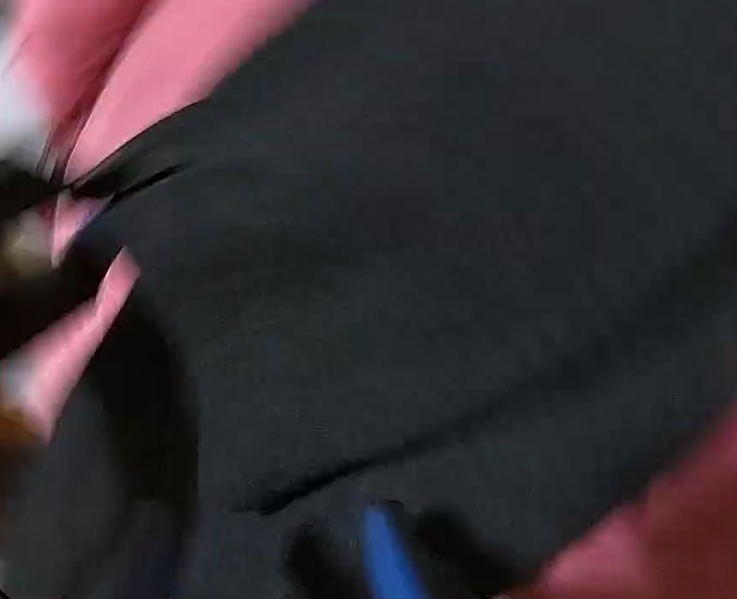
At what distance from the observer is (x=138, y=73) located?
78.3cm

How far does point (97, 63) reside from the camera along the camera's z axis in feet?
3.12

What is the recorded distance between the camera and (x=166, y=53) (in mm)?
690

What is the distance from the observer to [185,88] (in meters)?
0.54

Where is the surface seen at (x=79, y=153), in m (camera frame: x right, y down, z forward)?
(-0.547, -0.307, 0.903)

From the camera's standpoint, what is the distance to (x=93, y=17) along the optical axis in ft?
2.89

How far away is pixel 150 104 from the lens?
0.63 meters

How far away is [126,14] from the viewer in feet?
2.99

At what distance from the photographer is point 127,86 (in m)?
0.80

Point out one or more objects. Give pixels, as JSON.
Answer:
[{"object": "black garment", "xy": [495, 201]}]
